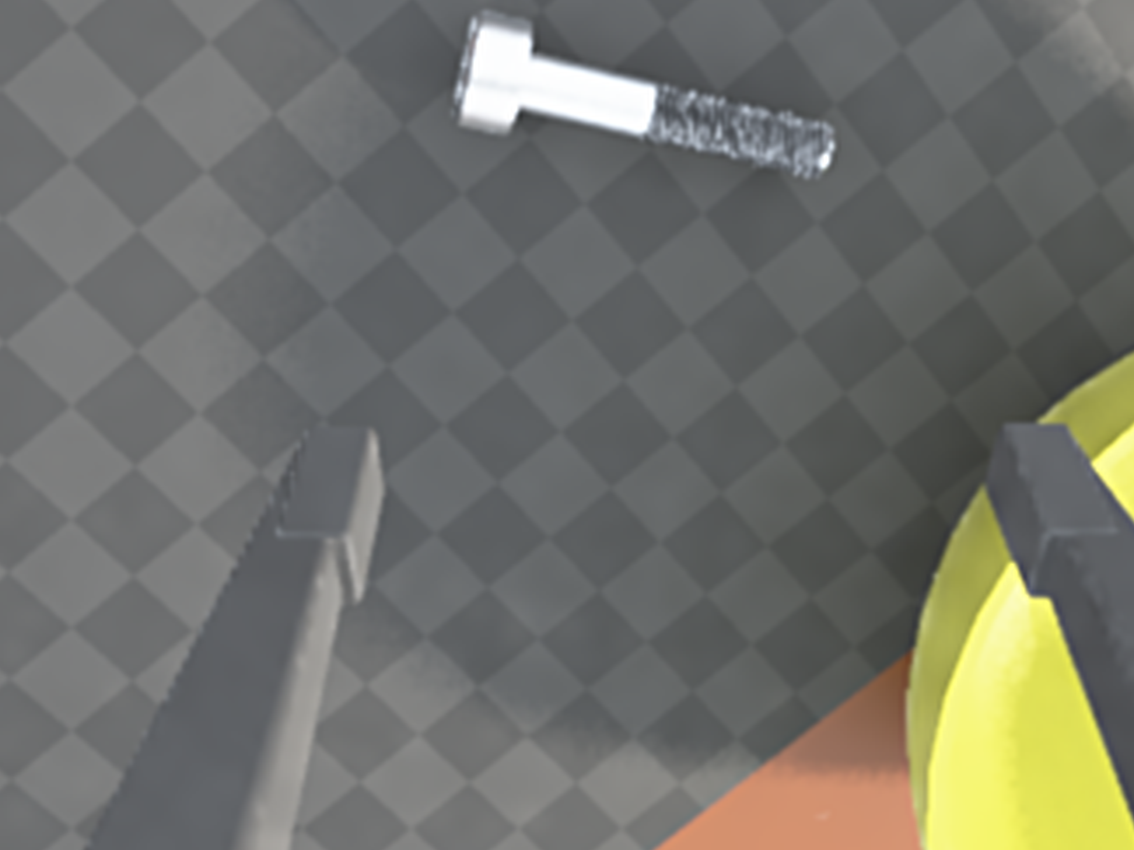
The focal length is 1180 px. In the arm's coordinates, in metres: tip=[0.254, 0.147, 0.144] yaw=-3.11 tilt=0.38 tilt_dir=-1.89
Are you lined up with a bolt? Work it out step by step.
Bolt: at (621, 103)
Spot straight below the gripper: (568, 243)
Error right in the picture ≈ 0.009 m
Error up in the picture ≈ 0.032 m
Picture right, in the arm's axes = (cos(yaw), sin(yaw)) = (cos(-3.11), sin(-3.11)) = (-1.000, -0.032)
Picture up, in the arm's axes = (-sin(yaw), cos(yaw)) = (0.032, -1.000)
Move = error right * picture right + error up * picture up = 0.009 * (-1.000, -0.032) + 0.032 * (0.032, -1.000) = (-0.008, -0.032) m
Goal = tip + move = (0.254, 0.147) + (-0.008, -0.032) = (0.246, 0.115) m
Distance to move = sqrt((-0.008)^2 + (-0.032)^2) = 0.033 m
Lined up (within 0.02 m)? 0.033 >= 0.02, so no
